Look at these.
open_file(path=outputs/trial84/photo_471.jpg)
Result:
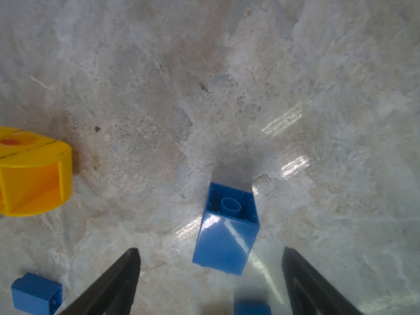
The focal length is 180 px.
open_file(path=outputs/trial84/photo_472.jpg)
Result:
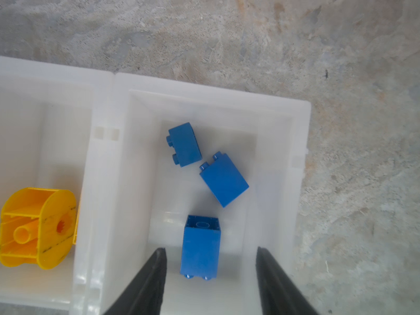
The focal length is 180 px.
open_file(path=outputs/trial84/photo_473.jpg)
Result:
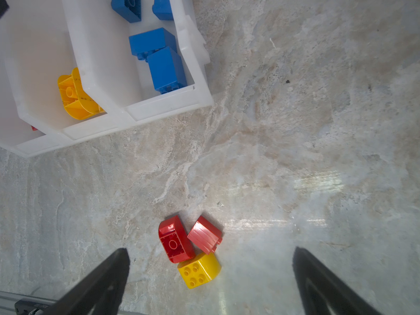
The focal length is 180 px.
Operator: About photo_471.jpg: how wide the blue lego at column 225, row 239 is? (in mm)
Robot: approx. 32 mm
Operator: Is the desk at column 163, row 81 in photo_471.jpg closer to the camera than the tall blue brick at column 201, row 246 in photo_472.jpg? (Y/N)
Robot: Y
